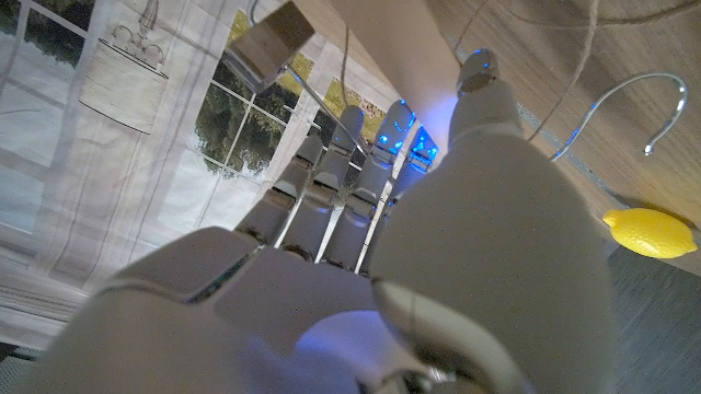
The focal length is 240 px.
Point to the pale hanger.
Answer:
(274, 32)

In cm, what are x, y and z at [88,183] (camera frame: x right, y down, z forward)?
(-51.5, -4.0, 47.1)

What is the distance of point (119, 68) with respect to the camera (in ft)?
1.41

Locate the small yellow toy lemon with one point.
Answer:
(648, 232)

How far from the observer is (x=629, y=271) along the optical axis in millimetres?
1457

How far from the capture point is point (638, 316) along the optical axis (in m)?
1.39

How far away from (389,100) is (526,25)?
0.35 metres

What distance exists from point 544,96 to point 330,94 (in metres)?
0.37

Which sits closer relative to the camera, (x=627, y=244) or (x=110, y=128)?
(x=627, y=244)

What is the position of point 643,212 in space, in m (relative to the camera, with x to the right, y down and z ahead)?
(0.397, 0.009, 0.335)

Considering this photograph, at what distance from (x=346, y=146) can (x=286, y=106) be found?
40.3 centimetres

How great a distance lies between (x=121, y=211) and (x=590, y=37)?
72.6cm

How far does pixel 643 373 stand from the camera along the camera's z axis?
4.289 ft

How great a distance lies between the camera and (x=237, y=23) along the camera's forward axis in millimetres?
444

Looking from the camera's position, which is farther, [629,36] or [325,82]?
[325,82]

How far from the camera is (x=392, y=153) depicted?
0.14 m

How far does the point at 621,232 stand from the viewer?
0.35 metres

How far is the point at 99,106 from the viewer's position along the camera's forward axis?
440 millimetres

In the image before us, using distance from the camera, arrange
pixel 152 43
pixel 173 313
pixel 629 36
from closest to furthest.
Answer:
pixel 173 313, pixel 629 36, pixel 152 43
